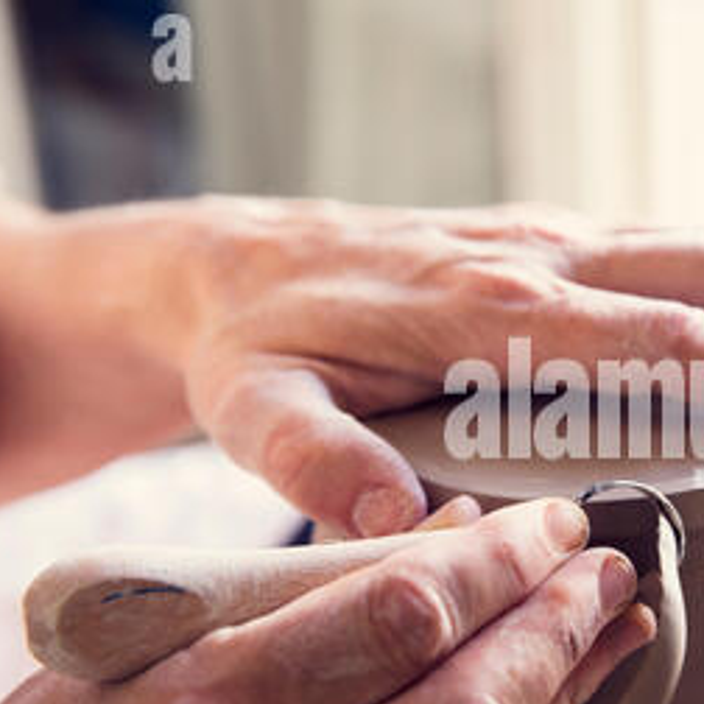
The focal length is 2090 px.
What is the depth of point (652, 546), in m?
0.565
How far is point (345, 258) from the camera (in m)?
0.682
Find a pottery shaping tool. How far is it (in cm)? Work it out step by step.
Position in the image: (258, 582)
Endpoints: (34, 582), (677, 677)
Apparent size = sqrt((677 - 34)**2 + (677 - 582)**2) = 650 px
Real size ~ 16.4 cm
Distance = focal length * real size / apparent size = 2090 * 16.4 / 650 = 52.7 cm
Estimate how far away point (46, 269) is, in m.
0.806
